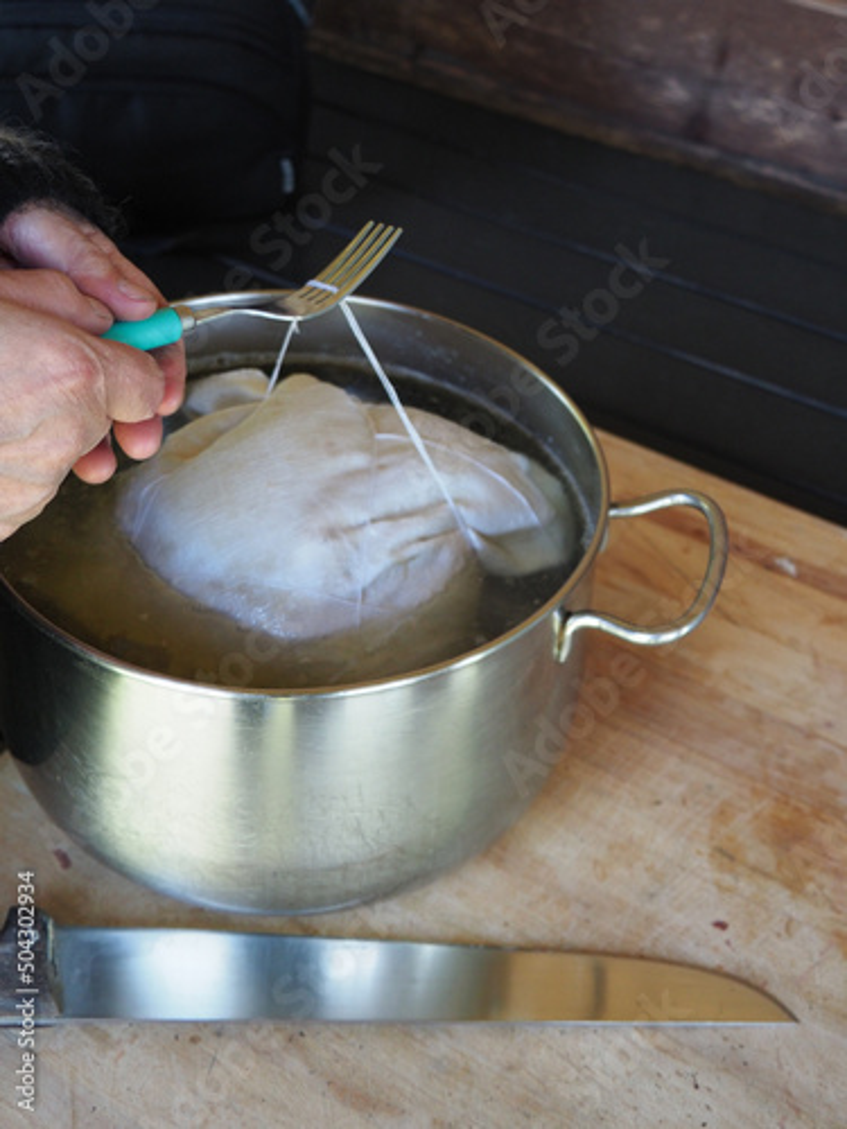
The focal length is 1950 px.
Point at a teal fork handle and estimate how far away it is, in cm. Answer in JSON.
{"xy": [147, 330], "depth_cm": 75.2}
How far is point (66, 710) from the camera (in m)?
0.73
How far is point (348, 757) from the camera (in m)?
0.71
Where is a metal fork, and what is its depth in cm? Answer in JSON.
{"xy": [274, 305], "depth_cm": 84.3}
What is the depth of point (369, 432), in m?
0.86
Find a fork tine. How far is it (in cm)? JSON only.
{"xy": [351, 265], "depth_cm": 84.1}
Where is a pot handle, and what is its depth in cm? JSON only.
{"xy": [699, 601], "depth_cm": 79.3}
